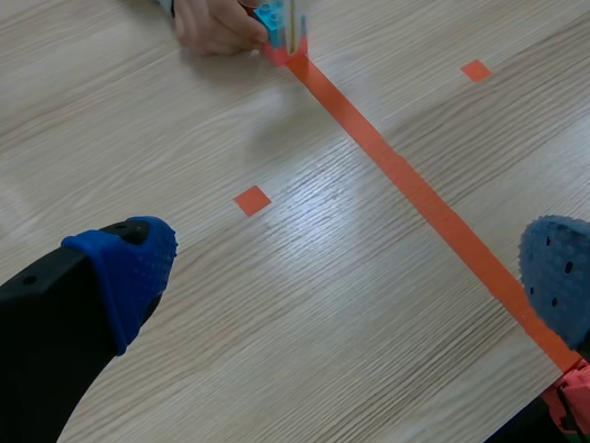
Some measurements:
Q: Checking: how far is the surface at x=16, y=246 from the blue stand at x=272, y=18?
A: Measured in 3D, the distance from the surface at x=16, y=246 to the blue stand at x=272, y=18 is 258mm.
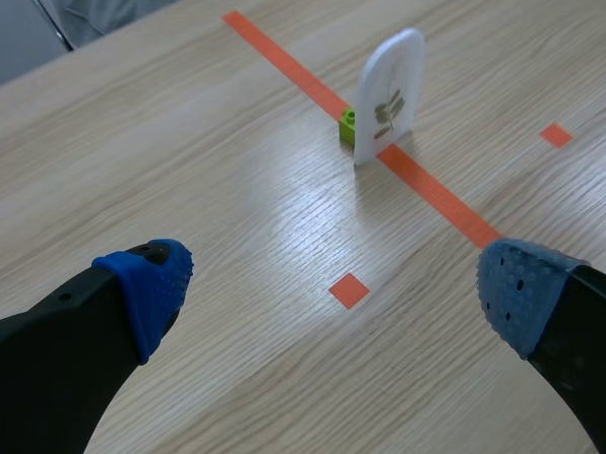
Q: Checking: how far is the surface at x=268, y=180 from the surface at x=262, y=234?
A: Measured in 3D, the distance from the surface at x=268, y=180 to the surface at x=262, y=234 is 49mm.
